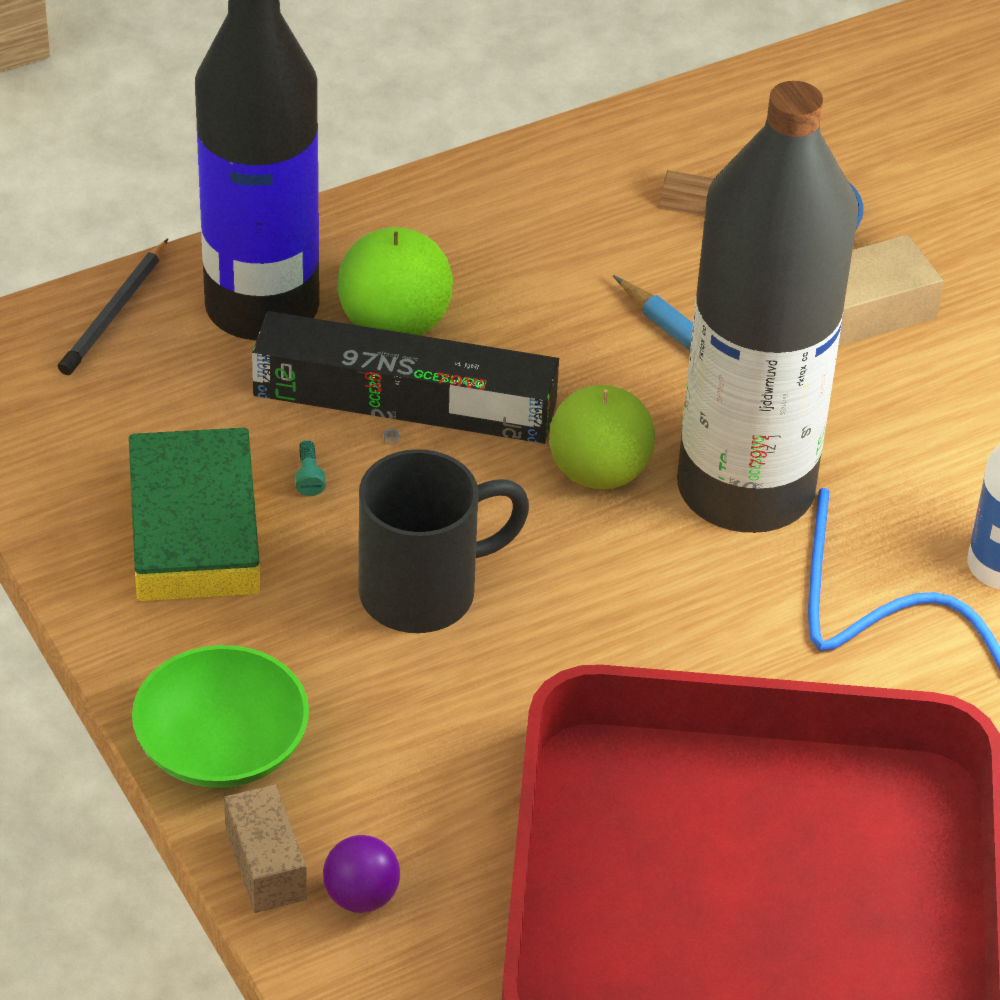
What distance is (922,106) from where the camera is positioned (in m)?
2.277

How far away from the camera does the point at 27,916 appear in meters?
2.638

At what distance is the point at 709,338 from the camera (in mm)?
1889

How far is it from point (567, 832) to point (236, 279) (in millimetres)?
458

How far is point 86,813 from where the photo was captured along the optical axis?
2713mm

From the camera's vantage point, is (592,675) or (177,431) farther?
(177,431)

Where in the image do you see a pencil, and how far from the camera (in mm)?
(110, 310), 2087 mm

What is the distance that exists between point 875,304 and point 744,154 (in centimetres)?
29.5

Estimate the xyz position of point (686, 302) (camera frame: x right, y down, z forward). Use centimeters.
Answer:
(12.4, -13.2, 212.6)

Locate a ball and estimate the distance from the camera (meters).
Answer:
(361,873), 1.744 meters

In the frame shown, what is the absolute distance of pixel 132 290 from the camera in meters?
2.105

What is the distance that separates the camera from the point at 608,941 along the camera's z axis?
1.761 meters

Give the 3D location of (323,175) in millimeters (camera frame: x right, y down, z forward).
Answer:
(-182, -335, 3295)

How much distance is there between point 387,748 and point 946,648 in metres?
0.346

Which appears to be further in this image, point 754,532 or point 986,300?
point 986,300

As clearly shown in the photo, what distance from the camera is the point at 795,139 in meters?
1.790

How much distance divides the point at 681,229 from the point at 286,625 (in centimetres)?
44.6

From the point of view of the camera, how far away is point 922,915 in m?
1.781

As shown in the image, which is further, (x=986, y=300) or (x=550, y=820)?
(x=986, y=300)
